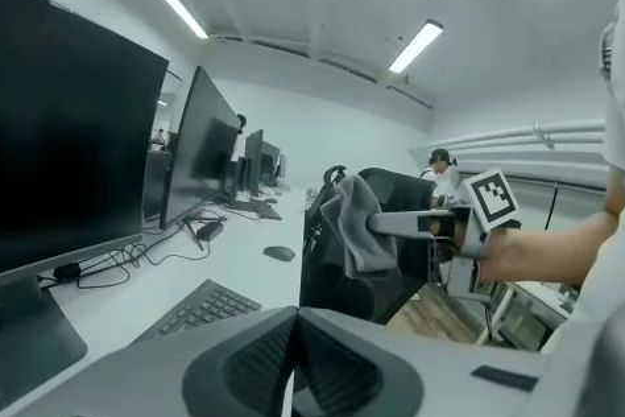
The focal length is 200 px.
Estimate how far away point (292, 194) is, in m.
2.188
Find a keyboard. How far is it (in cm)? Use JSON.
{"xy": [208, 304], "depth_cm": 33.5}
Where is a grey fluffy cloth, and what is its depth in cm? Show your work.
Location: (371, 252)
Opposite edges: (340, 182), (378, 277)
Size in the image = √((378 − 340)² + (277 − 182)²) = 102 px
Real size ≈ 13.6 cm
Distance = focal length × real size / size in the image = 200 × 13.6 / 102 = 26.7 cm
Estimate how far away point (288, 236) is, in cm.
87.8
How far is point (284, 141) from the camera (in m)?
3.591
